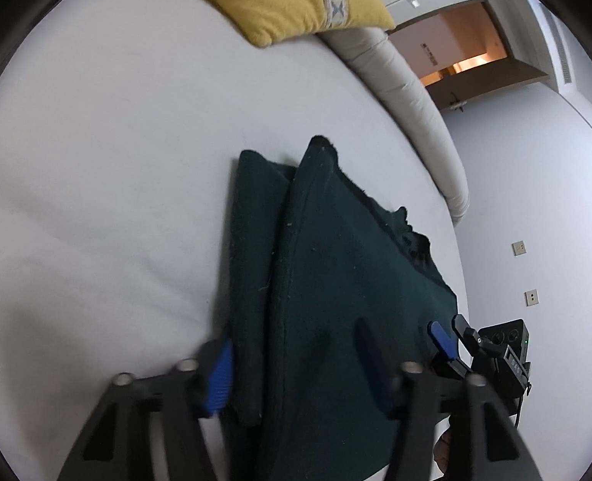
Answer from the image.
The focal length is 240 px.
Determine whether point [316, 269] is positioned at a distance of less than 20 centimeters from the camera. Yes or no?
yes
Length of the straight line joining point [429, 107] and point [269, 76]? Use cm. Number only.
54
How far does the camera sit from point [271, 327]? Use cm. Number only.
10
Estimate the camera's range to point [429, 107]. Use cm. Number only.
50
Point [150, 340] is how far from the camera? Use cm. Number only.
8
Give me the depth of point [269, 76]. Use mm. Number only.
198
